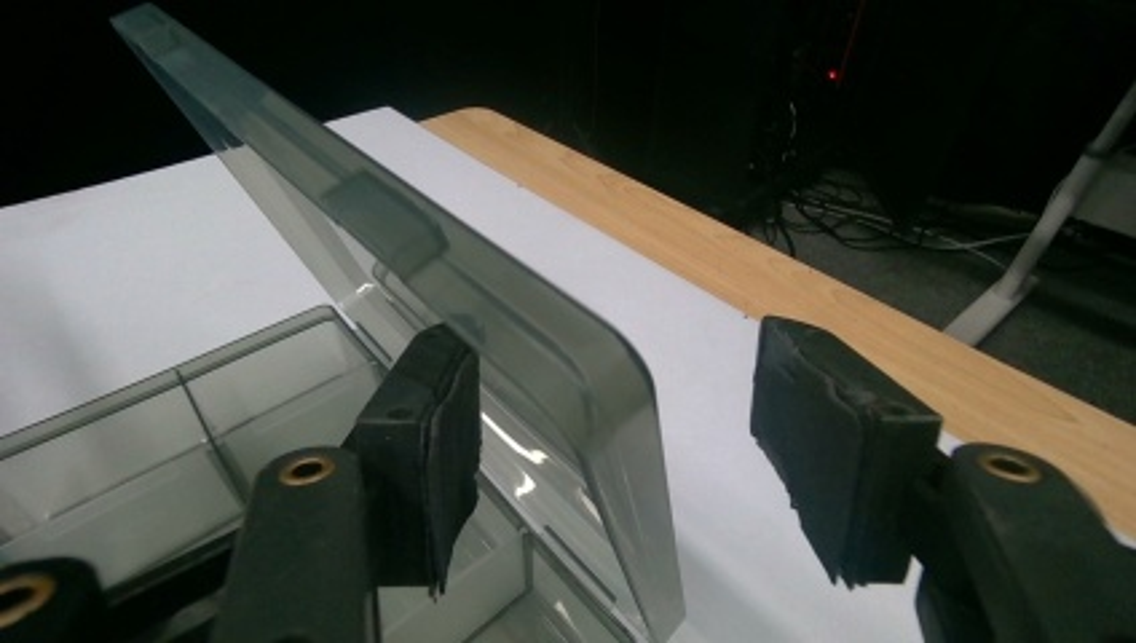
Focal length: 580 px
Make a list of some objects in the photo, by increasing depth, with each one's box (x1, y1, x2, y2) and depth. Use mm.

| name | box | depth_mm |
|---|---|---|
| white paper sheet | [0, 110, 919, 643] | 333 |
| white metal stand | [946, 83, 1136, 346] | 1355 |

